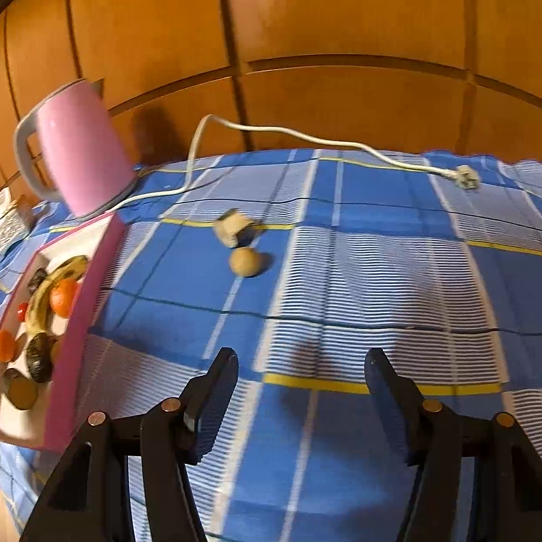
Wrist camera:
> The round tan fruit less wide than 2 inches?
A: Yes
B: No
A: Yes
> In three-dimensional space, how far apart are the blue checked cloth at (393,282) and the round tan fruit at (245,262)?
A: 2.5 inches
B: 4.8 inches
C: 9.3 inches
D: 18.0 inches
B: 4.8 inches
> Give me the range from the camera to the blue checked cloth.
A: 8.1 inches
B: 17.7 inches
C: 3.7 inches
D: 1.7 inches
A: 8.1 inches
